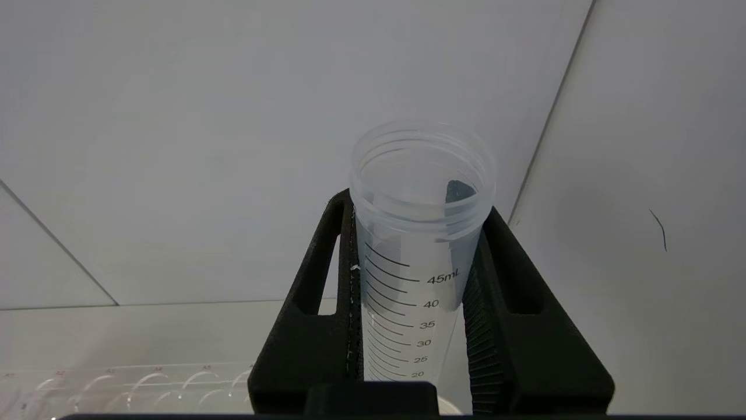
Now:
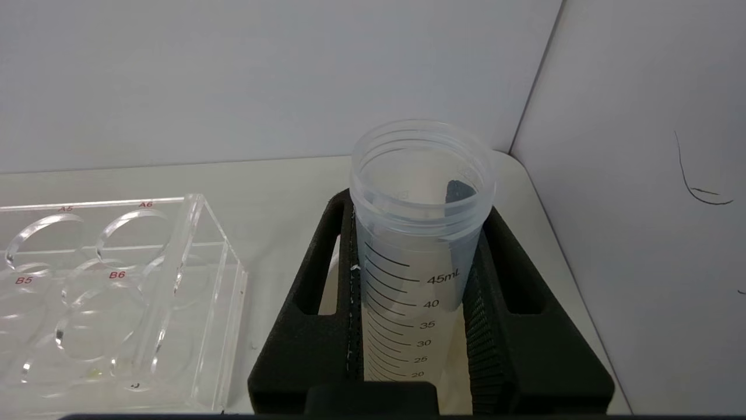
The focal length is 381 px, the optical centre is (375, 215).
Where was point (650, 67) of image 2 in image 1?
hidden
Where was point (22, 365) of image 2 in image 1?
out of view
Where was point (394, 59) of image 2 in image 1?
hidden
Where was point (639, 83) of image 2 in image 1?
hidden
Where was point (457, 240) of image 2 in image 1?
on the gripper
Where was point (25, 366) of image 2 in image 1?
out of view
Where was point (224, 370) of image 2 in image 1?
out of view
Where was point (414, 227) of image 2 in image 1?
moved
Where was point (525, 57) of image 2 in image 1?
hidden
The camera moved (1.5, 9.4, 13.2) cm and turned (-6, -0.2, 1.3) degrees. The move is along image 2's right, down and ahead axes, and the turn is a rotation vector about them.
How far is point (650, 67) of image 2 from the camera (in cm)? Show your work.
Same point in image 1: hidden, so can't triangulate
Estimated depth ≈ 15.9 cm
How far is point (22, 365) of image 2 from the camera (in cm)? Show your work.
Same point in image 1: out of view, so can't triangulate
Estimated depth ≈ 13.9 cm
